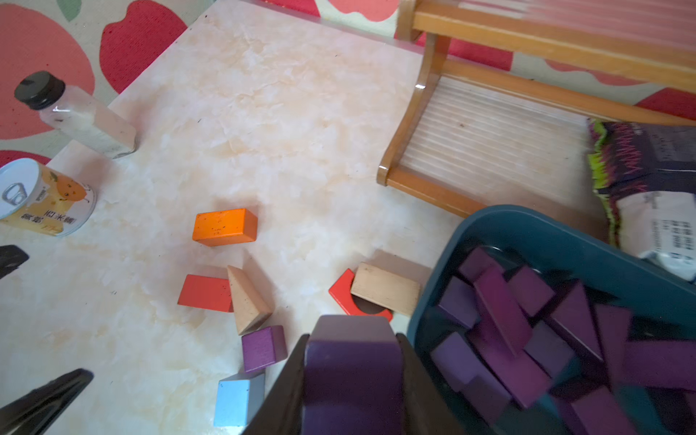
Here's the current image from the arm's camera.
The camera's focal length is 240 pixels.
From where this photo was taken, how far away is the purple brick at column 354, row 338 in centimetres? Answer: 8 cm or so.
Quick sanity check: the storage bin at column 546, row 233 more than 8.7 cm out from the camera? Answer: yes
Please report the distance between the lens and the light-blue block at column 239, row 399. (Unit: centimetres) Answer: Approximately 20 cm.
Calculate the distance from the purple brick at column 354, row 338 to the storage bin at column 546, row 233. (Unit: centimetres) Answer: Best guess: 20 cm.
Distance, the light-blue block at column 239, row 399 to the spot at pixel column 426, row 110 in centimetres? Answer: Roughly 36 cm in a straight line.
